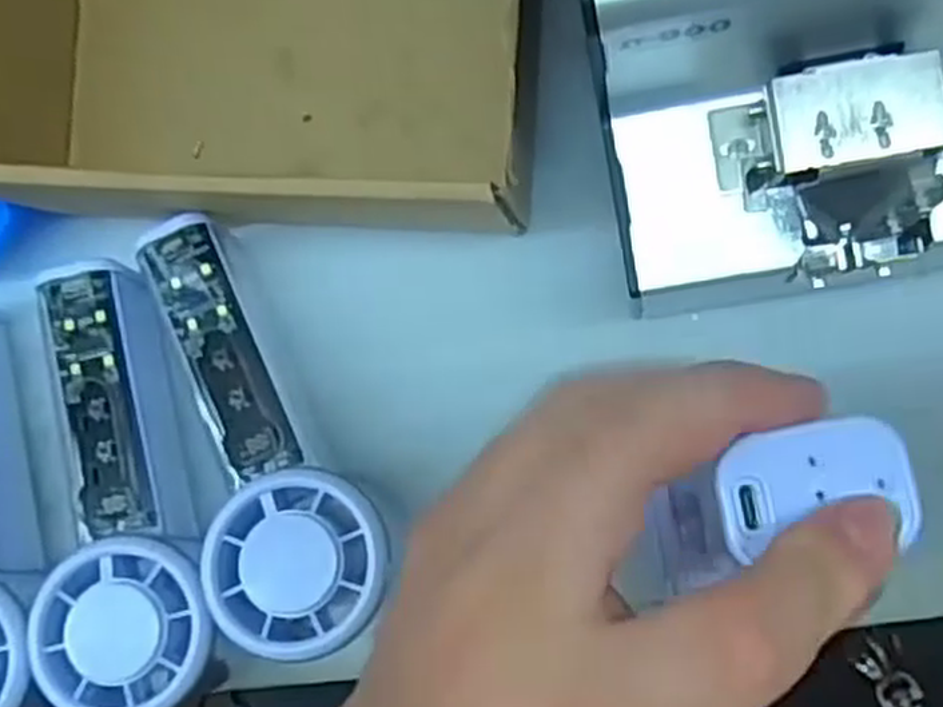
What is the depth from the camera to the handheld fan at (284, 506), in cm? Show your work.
Opposite edges: (202, 216), (293, 665)
Real size parallel to the image plane: about 15.1 cm
Size in pixels = sqrt((293 - 202)^2 + (665 - 216)^2) = 458 px
Focal length: about 980 px
Distance = focal length * real size / size in pixels = 980 * 15.1 / 458 = 32.3 cm
